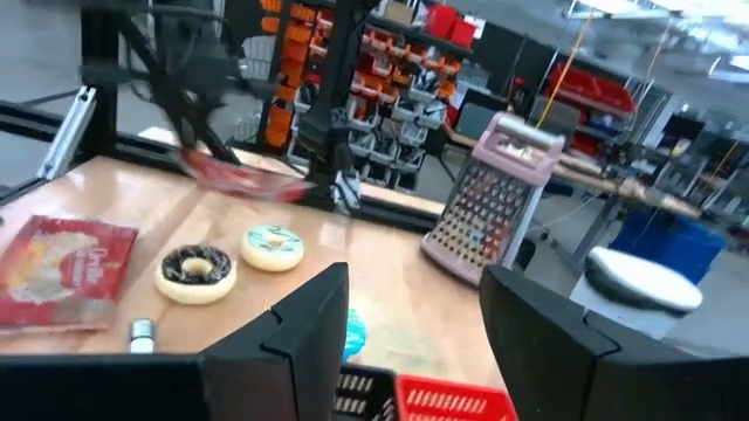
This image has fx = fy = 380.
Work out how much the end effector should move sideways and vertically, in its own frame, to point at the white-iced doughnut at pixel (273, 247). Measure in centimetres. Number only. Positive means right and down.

[-14.4, 16.0]

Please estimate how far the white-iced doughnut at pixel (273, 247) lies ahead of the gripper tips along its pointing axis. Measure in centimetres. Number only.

34.9

